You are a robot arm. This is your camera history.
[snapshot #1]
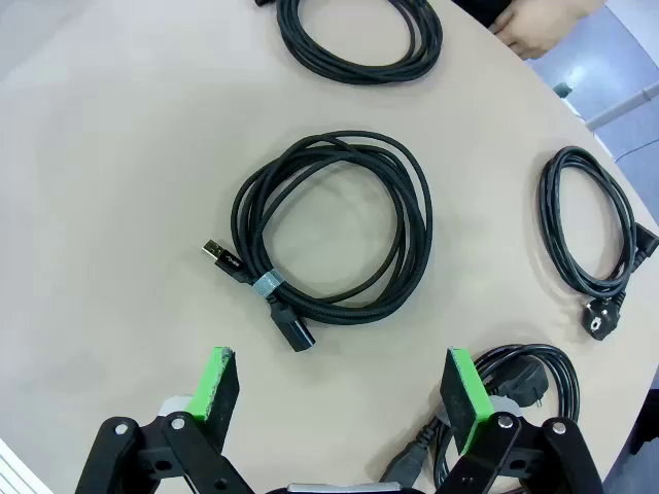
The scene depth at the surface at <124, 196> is 9.4 inches.
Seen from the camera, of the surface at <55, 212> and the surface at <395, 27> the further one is the surface at <395, 27>.
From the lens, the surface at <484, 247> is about 11.1 inches away.
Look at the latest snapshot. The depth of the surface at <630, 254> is 11.7 inches.
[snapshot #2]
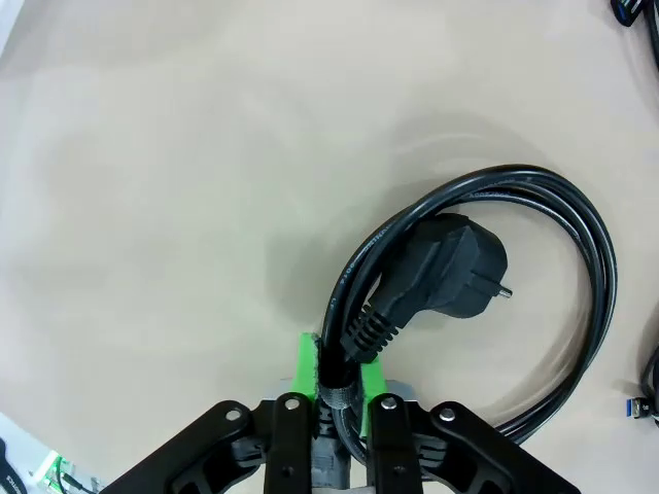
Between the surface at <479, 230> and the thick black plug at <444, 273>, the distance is 0.8 inches.
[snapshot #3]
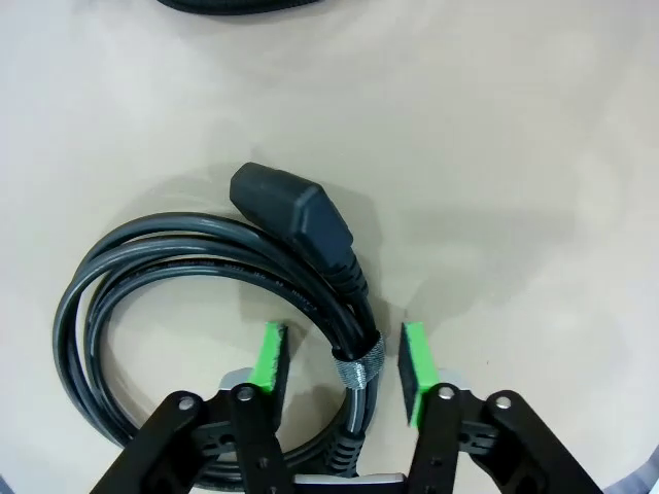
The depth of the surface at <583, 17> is 4.6 inches.
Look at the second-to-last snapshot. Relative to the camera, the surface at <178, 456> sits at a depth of 3.1 inches.
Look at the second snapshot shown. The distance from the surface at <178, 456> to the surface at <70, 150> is 6.2 inches.
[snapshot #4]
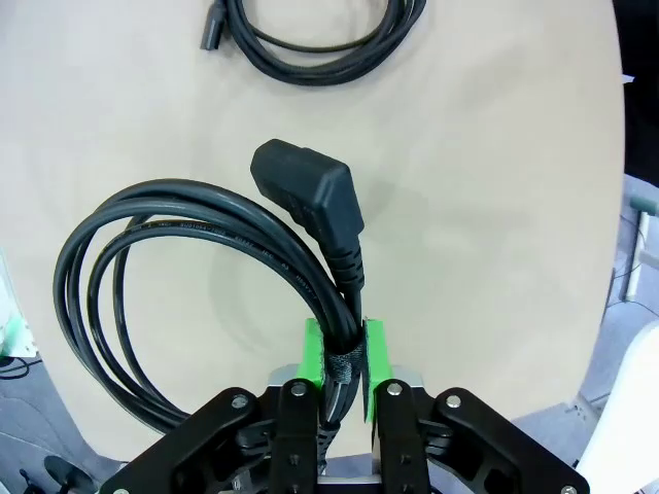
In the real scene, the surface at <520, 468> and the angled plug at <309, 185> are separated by 3.7 inches, point to point.
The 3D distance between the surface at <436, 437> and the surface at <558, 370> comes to 13.4 inches.
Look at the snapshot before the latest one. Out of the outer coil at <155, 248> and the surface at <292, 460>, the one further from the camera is the surface at <292, 460>.
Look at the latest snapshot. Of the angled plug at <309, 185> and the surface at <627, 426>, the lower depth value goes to the angled plug at <309, 185>.
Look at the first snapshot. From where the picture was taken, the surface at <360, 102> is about 11.0 inches away.
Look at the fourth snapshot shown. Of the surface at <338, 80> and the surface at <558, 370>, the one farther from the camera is the surface at <558, 370>.
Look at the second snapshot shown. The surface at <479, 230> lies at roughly 4.7 inches from the camera.
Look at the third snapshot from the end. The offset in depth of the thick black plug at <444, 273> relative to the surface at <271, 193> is -1.3 inches.
